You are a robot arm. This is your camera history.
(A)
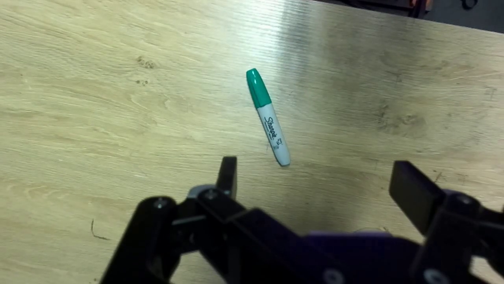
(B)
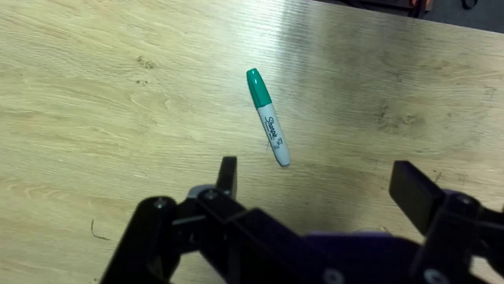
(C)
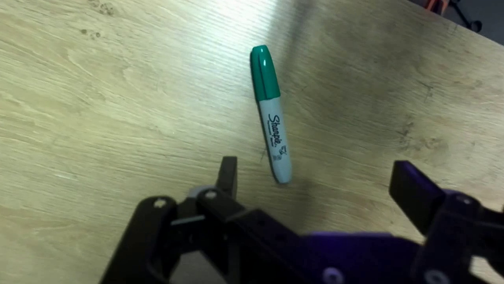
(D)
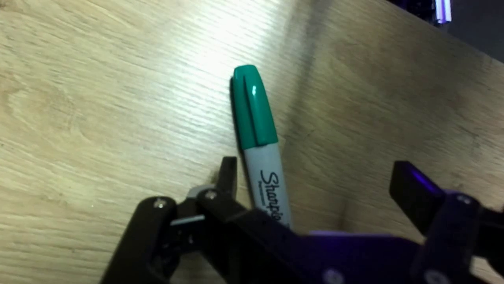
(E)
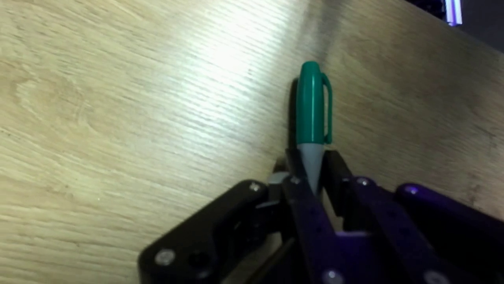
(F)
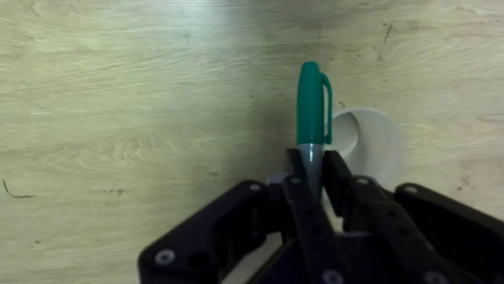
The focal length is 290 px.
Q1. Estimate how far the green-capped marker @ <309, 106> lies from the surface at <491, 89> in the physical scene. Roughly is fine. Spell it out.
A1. Thirty-eight centimetres

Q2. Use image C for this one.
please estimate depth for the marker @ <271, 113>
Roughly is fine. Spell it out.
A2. Twenty-nine centimetres

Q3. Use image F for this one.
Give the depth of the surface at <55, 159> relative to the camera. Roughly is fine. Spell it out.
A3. Thirty-six centimetres

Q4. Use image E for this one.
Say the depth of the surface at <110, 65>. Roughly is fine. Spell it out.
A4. Eighteen centimetres

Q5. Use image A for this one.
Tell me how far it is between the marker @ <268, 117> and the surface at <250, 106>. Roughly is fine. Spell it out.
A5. Three centimetres

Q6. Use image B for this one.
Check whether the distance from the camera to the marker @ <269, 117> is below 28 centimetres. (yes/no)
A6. No

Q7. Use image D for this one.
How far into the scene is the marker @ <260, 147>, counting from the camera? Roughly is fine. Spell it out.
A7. Nineteen centimetres

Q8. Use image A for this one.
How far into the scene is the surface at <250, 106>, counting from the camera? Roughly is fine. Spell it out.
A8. Forty-one centimetres

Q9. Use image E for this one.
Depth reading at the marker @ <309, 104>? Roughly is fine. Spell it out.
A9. Seventeen centimetres

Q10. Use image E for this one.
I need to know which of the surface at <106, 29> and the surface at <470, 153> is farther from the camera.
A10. The surface at <470, 153>

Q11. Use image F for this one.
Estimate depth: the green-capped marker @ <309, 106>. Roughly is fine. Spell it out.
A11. Seventeen centimetres

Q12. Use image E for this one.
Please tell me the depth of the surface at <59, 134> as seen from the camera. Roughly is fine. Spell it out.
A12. Seventeen centimetres

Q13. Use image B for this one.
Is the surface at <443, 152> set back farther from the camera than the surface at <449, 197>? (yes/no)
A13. Yes

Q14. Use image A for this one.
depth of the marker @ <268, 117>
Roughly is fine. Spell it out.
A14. Thirty-nine centimetres

